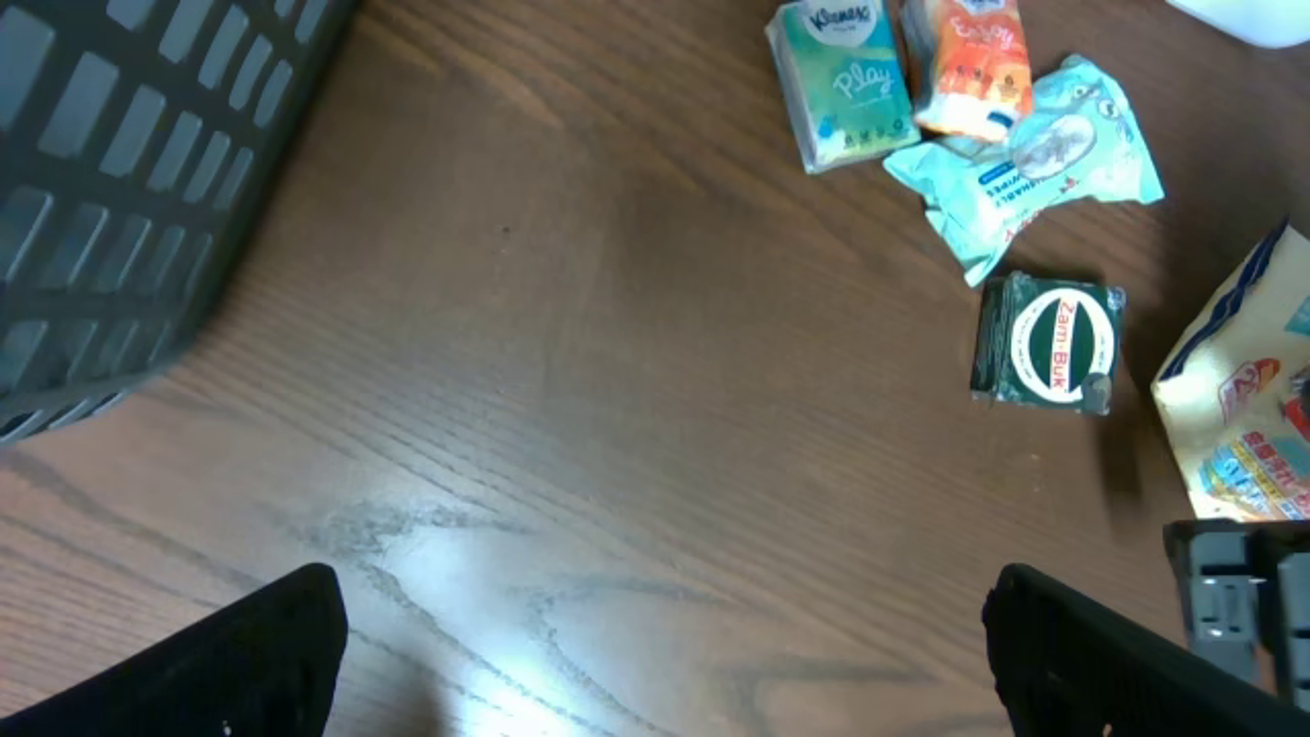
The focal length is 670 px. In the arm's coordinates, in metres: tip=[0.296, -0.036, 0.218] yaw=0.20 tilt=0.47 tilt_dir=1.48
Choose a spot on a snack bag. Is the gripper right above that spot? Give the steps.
Snack bag: pixel (967, 41)
Where the gripper would land: (588, 434)
Offset right in the image ~ 0.159 m
Offset up in the image ~ 0.177 m
Image right, in the arm's axes = (cos(yaw), sin(yaw)) = (cos(0.20), sin(0.20)) = (0.980, 0.199)
Image up, in the arm's axes = (-sin(yaw), cos(yaw)) = (-0.199, 0.980)
Move = offset right * image right + offset up * image up = 0.159 * (0.980, 0.199) + 0.177 * (-0.199, 0.980) = (0.121, 0.205) m
Goal = tip + move = (0.296, -0.036) + (0.121, 0.205) = (0.417, 0.169) m
Length of the move = sqrt(0.121**2 + 0.205**2) = 0.238 m
Lined up (within 0.02 m)? 0.238 >= 0.02, so no
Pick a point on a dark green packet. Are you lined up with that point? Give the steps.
Dark green packet: pixel (1049, 320)
Where the gripper would land: (588, 434)
Offset right in the image ~ 0.221 m
Offset up in the image ~ 0.058 m
Image right, in the arm's axes = (cos(yaw), sin(yaw)) = (cos(0.20), sin(0.20)) = (0.980, 0.199)
Image up, in the arm's axes = (-sin(yaw), cos(yaw)) = (-0.199, 0.980)
Move = offset right * image right + offset up * image up = 0.221 * (0.980, 0.199) + 0.058 * (-0.199, 0.980) = (0.205, 0.101) m
Goal = tip + move = (0.296, -0.036) + (0.205, 0.101) = (0.501, 0.065) m
Length of the move = sqrt(0.205**2 + 0.101**2) = 0.229 m
Lined up (within 0.02 m)? 0.229 >= 0.02, so no
